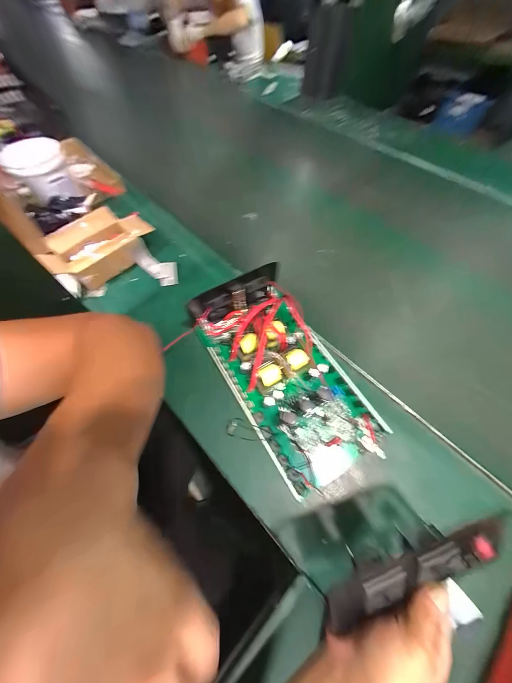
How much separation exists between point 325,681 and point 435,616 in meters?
0.113

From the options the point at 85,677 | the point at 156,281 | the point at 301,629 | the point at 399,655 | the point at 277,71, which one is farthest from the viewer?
the point at 277,71

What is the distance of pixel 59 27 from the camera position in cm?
155.3

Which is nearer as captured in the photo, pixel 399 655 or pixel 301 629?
pixel 399 655

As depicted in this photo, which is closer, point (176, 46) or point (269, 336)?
point (269, 336)

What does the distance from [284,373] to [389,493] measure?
0.739 ft

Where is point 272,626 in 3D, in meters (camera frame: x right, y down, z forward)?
(0.020, 0.336, 0.268)

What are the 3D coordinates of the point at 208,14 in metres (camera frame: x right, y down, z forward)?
(-0.268, -1.851, 1.291)

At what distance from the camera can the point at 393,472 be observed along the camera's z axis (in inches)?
13.42

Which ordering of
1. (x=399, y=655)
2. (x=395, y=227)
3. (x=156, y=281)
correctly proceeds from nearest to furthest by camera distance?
(x=399, y=655) < (x=156, y=281) < (x=395, y=227)

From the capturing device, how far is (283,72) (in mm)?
1135

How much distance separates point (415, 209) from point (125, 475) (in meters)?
1.167

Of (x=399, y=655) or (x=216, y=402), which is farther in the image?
(x=216, y=402)

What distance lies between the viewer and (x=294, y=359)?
386 millimetres

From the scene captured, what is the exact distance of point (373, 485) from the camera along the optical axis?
33.5 centimetres

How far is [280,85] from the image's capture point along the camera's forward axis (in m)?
1.091

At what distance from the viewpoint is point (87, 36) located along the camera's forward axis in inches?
55.81

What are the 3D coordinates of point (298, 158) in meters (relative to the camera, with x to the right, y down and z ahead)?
(0.233, -1.000, 1.243)

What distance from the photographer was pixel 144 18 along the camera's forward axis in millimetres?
1355

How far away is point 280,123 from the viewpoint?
1.085 m

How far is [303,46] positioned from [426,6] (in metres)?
0.546

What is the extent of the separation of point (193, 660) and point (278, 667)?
25.0 centimetres

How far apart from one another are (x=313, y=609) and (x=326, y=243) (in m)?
1.166
